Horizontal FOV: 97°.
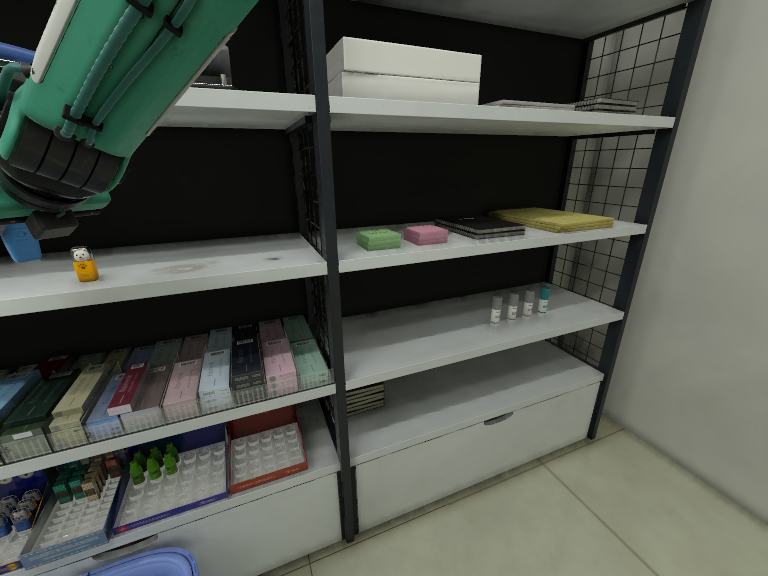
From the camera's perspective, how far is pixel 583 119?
768mm

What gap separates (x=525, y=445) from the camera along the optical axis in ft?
3.685

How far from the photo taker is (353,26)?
2.675 feet

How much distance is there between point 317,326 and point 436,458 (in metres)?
0.514

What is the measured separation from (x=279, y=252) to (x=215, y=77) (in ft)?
1.062

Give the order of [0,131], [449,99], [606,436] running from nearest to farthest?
[0,131] < [449,99] < [606,436]

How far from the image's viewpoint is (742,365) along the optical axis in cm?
96.1

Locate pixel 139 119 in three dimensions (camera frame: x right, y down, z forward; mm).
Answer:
(-184, -127, 255)

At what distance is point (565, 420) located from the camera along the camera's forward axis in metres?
1.169

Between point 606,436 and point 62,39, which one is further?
point 606,436

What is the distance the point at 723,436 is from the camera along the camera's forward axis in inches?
40.35

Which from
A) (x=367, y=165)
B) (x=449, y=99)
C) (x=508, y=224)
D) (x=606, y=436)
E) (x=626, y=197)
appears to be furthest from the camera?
(x=606, y=436)

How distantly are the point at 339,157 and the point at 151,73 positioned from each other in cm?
71.1

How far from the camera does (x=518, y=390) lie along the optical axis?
108.9 centimetres

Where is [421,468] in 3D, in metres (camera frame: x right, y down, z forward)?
(0.106, 0.512, 0.959)

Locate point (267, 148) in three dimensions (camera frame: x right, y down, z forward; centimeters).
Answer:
(-28.6, -34.2, 82.8)

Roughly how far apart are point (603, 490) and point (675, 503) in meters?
0.196

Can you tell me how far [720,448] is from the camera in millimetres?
1036

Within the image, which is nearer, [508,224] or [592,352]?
[508,224]

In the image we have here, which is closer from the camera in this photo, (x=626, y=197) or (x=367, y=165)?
(x=367, y=165)

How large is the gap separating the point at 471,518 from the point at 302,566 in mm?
482

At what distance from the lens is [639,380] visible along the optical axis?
123.3 centimetres

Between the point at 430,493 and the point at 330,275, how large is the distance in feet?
2.531
